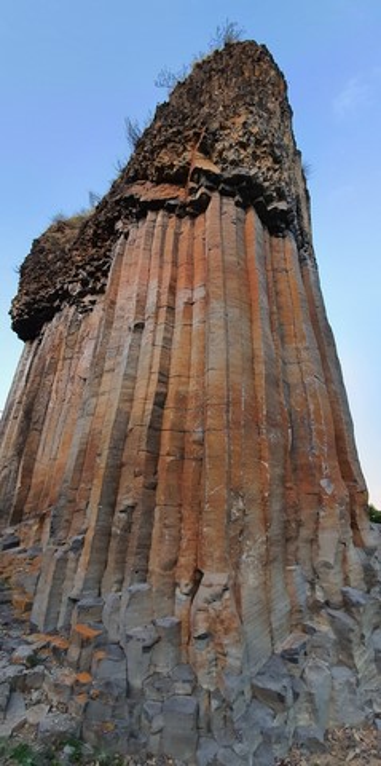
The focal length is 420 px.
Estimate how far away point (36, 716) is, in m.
4.246
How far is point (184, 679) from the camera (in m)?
4.434
